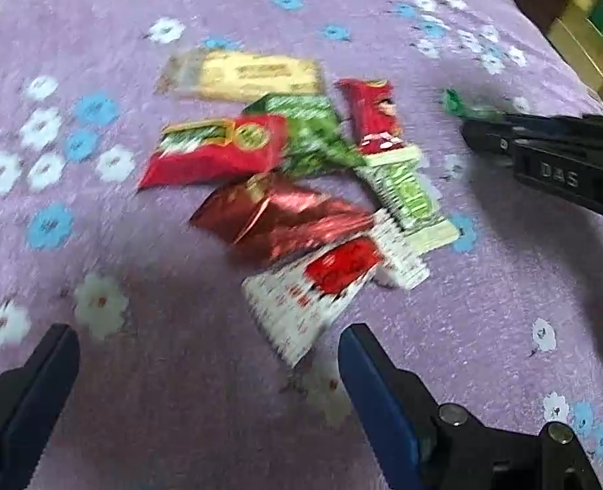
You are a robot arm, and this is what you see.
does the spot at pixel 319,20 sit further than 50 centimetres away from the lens no
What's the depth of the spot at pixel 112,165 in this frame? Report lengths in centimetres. 17.2 centimetres
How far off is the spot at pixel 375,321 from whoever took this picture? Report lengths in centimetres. 16.8 centimetres
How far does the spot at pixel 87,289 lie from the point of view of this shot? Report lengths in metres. 0.144 metres
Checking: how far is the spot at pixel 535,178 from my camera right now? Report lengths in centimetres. 16.1 centimetres
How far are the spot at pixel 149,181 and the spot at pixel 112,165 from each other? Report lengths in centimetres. 2.4 centimetres
